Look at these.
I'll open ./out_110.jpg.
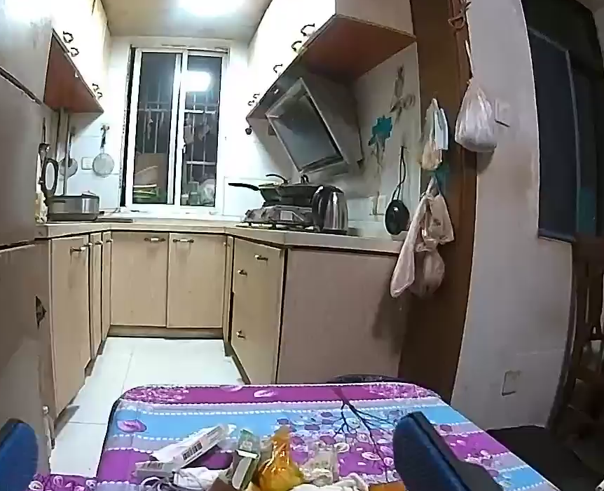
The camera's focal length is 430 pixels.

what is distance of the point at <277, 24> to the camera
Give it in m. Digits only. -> 2.35
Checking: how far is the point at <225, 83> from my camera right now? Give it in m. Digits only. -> 3.31
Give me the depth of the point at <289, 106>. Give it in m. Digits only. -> 2.39
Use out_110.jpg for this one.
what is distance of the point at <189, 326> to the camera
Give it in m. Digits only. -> 2.88
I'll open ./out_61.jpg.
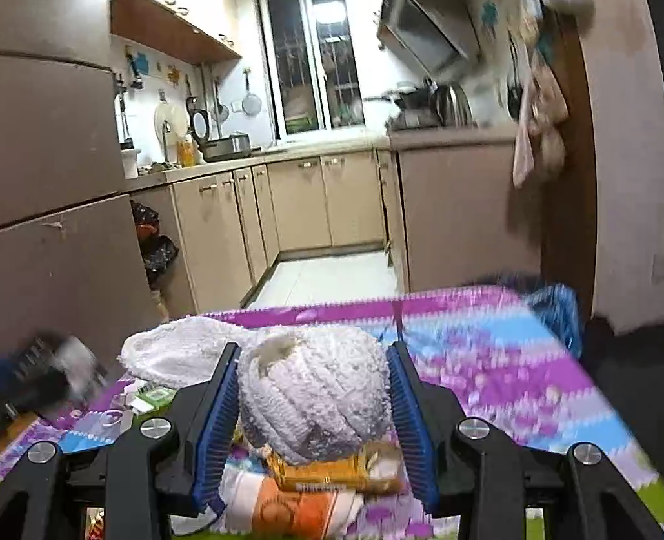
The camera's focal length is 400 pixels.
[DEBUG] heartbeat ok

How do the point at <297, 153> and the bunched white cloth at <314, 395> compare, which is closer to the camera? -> bunched white cloth at <314, 395>
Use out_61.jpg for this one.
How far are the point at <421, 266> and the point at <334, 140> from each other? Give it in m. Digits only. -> 2.05
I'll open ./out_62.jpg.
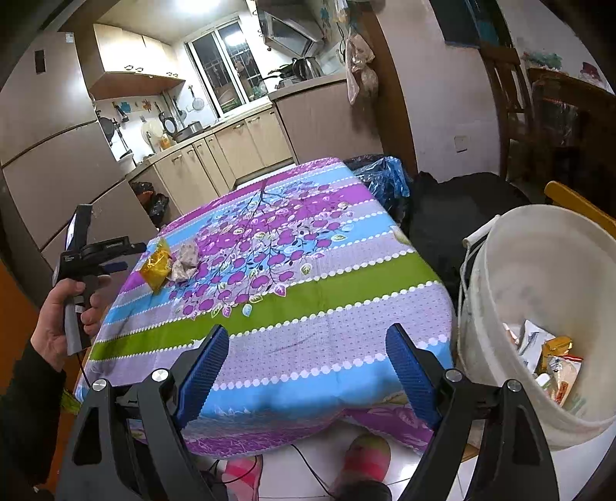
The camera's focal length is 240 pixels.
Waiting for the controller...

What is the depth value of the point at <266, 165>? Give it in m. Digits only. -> 2.65
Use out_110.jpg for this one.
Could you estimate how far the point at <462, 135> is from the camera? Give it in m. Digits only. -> 1.30
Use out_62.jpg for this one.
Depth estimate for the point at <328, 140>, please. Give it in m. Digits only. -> 1.19
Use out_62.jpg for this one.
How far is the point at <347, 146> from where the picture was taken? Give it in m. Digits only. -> 1.22
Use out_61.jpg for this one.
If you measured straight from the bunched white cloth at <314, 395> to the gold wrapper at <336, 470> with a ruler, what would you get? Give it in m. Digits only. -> 0.19
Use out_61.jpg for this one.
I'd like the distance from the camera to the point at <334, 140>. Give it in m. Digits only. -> 3.10
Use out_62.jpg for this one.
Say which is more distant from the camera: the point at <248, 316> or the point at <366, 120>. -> point at <366, 120>
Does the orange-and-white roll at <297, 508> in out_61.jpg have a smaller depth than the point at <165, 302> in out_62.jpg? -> yes
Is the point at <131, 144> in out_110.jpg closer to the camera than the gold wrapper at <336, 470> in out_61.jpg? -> no
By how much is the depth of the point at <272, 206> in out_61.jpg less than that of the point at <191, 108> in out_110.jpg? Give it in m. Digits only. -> 0.45
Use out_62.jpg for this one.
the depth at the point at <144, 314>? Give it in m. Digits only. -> 0.32
